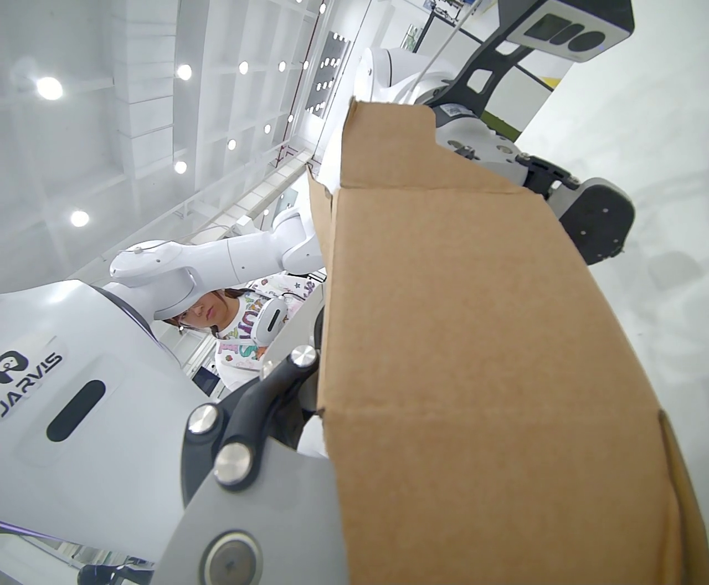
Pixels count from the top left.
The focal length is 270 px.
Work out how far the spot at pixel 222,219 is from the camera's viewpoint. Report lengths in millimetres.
5005
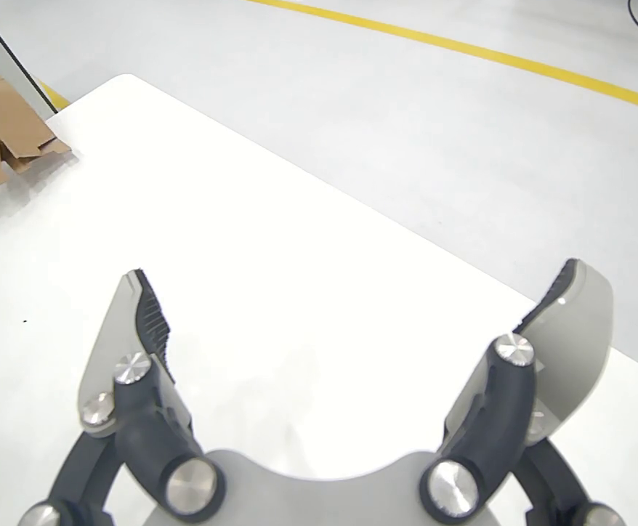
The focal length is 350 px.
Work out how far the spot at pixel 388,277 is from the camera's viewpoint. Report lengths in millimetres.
345
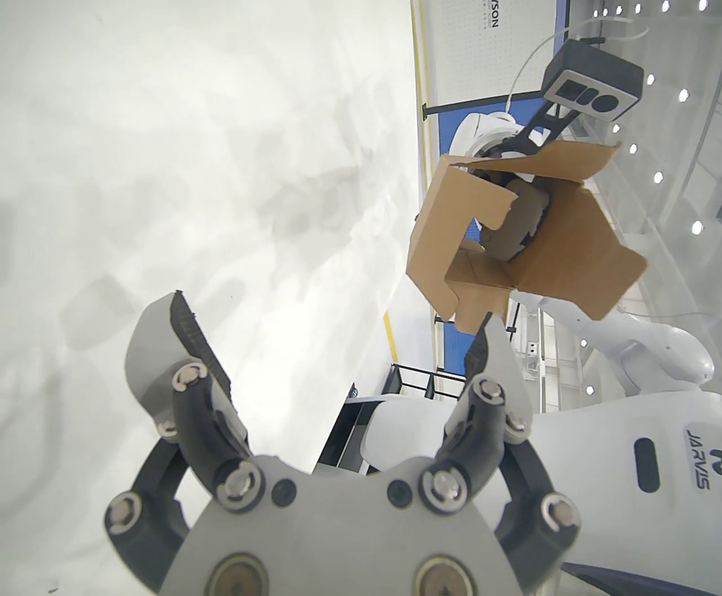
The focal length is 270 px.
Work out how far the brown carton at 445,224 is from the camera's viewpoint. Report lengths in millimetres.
182
